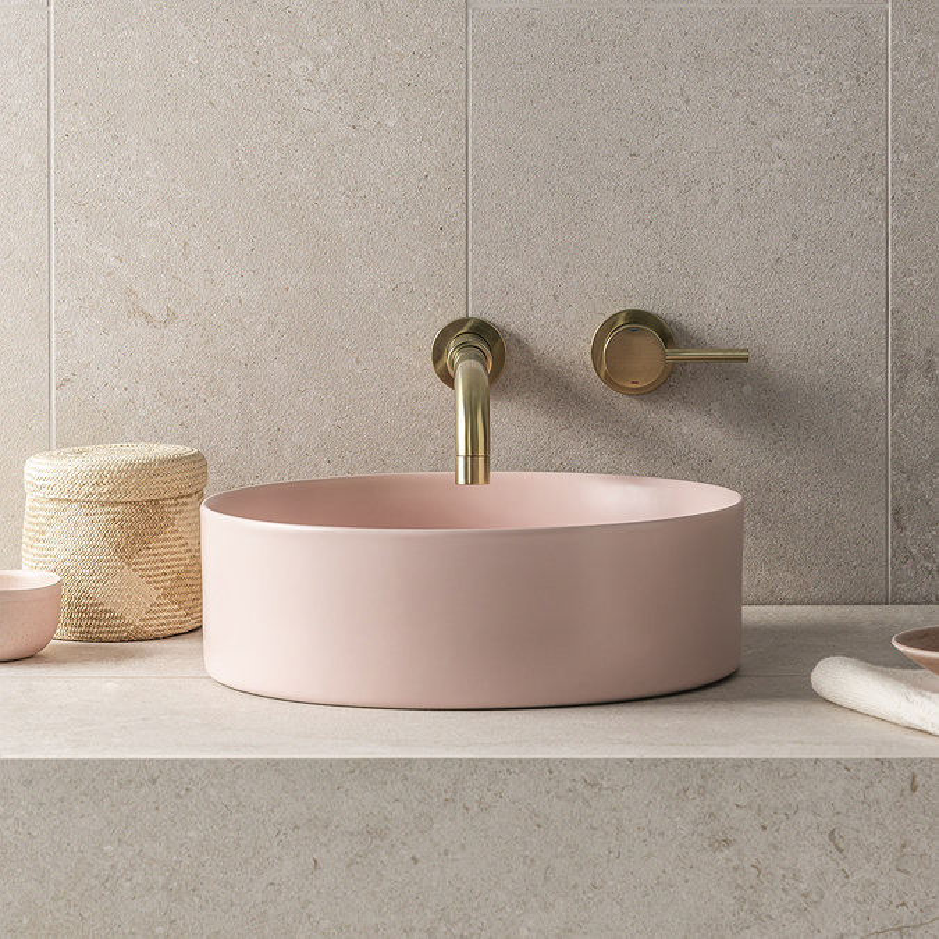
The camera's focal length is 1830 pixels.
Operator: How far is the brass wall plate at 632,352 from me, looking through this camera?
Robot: It's roughly 1.51 m from the lens.
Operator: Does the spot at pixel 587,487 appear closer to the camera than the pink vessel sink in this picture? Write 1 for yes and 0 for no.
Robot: 0
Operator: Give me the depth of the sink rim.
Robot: That's 1.35 m.
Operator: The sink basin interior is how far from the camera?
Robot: Its depth is about 1.52 m.
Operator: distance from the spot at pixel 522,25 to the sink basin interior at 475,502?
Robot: Around 0.40 m, point to point.
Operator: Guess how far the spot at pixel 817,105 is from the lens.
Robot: I'd say 1.52 m.
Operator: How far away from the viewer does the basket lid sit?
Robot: Close to 1.40 m.
